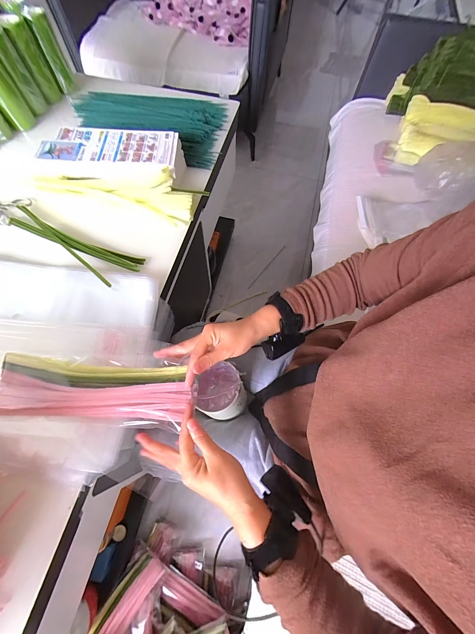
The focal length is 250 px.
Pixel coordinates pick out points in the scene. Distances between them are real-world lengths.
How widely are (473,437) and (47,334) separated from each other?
0.547 m

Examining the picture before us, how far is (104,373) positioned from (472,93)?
143.8cm

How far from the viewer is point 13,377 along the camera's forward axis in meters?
0.374

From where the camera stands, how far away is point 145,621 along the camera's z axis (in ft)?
2.109

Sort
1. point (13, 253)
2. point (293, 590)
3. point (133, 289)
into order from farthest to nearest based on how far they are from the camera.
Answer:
1. point (13, 253)
2. point (133, 289)
3. point (293, 590)

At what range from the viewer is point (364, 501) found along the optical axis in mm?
216

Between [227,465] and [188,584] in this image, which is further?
[188,584]

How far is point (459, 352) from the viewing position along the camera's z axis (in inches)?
7.93

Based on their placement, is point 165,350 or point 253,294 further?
point 253,294

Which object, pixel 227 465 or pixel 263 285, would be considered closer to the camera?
pixel 227 465

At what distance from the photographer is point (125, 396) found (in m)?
0.339

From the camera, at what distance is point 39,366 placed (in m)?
0.378

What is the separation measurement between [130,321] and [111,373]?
0.356ft

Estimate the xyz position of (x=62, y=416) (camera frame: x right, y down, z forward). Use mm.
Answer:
(-243, 137, 349)

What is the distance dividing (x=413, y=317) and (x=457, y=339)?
0.037 m

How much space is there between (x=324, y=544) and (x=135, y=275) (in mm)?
516

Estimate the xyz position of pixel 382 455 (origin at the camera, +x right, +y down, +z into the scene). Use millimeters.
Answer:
(121, 115, 211)

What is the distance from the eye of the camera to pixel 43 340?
42.1cm

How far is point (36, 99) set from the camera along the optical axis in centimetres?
67.1

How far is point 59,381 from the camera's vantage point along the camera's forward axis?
0.360 metres

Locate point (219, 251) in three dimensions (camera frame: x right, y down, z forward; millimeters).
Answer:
(-82, -293, 1131)

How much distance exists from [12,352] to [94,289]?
155mm

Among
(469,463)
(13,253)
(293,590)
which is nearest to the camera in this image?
(469,463)
